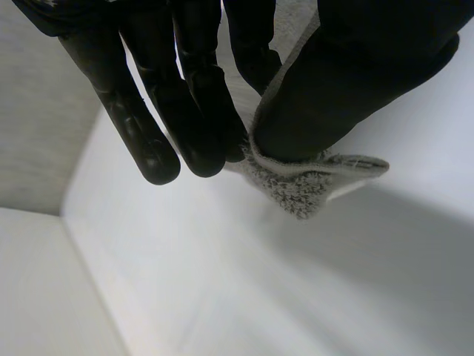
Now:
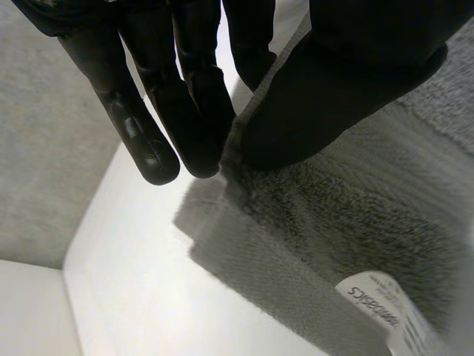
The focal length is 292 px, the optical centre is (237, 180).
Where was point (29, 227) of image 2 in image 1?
[26, 178]
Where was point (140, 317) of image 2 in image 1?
[144, 253]
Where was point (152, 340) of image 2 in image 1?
[157, 269]
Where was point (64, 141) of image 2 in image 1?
[51, 94]
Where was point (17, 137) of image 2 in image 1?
[4, 90]
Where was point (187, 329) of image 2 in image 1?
[187, 259]
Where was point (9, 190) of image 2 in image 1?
[3, 142]
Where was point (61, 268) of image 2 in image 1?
[59, 215]
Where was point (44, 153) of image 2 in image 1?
[33, 106]
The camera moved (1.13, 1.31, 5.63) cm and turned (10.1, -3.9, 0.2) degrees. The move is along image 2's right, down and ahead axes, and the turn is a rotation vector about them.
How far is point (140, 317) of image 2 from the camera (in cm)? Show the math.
In image 1: (144, 253)
Lens distortion: small
With the camera's turn undone = (144, 253) rotated by (-10.1, 3.9, -0.2) degrees = (161, 309)
Shift in x = 161 − 140 = 21 px
Pixels from centre = 161 − 237 = -76 px
Depth = (focal length × move right − pixels from centre × move ahead) / shift = (292 × 1.13 − (-76) × 5.63) / 21 = (329.96 − (-427.88)) / 21 = 757.84 / 21 = 36.1 cm
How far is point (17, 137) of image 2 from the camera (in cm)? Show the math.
In image 1: (4, 90)
Lens distortion: small
With the camera's turn undone = (4, 90) rotated by (-10.1, 3.9, -0.2) degrees = (42, 148)
Shift in x = 42 − 17 = 25 px
Pixels from centre = 42 − 237 = -195 px
Depth = (focal length × move right − pixels from centre × move ahead) / shift = (292 × 1.13 − (-195) × 5.63) / 25 = (329.96 − (-1097.85)) / 25 = 1427.81 / 25 = 57.1 cm
